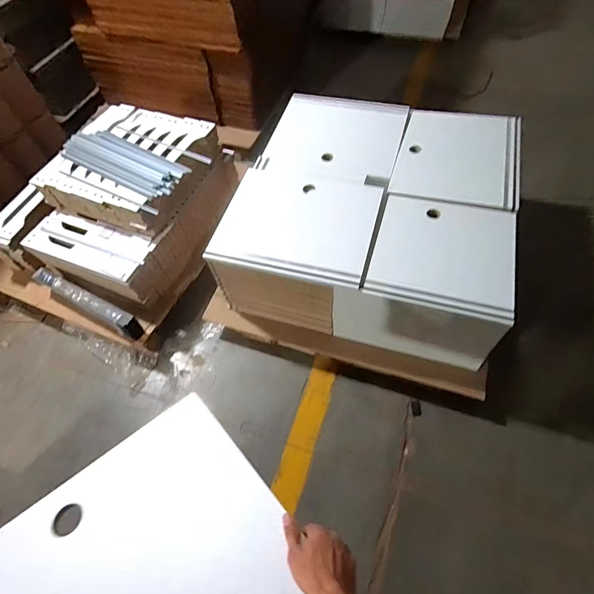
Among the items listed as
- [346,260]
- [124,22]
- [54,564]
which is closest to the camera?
[54,564]

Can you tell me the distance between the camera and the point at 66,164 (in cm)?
167.3

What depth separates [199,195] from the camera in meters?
1.806

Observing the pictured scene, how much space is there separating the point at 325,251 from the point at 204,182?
799 mm

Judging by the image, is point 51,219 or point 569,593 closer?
point 569,593

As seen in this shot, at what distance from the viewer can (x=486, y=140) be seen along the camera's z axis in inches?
60.84

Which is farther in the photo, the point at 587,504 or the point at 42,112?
the point at 42,112

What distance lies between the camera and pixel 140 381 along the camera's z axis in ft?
5.418

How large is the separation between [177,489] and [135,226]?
1.192 meters

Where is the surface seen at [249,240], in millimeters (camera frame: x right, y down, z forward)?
(-177, -211, 1404)

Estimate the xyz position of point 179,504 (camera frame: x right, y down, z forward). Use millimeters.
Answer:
(-203, 360, 652)

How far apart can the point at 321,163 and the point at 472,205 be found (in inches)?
25.15

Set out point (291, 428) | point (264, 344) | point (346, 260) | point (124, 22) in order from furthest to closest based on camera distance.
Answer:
point (124, 22)
point (264, 344)
point (291, 428)
point (346, 260)

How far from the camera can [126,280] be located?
1.519m

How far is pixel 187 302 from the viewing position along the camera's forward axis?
1.801 m

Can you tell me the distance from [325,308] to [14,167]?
1.995 meters

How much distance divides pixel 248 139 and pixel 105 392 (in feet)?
5.247

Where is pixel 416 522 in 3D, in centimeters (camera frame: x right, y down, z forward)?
(46.3, 87.6, 145.7)

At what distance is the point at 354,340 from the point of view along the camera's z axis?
159.5 cm

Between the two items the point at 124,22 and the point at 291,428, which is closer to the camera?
the point at 291,428

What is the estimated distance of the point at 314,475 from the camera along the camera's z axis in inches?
57.44

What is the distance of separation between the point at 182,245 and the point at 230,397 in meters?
0.749

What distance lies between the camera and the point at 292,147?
168.2 centimetres
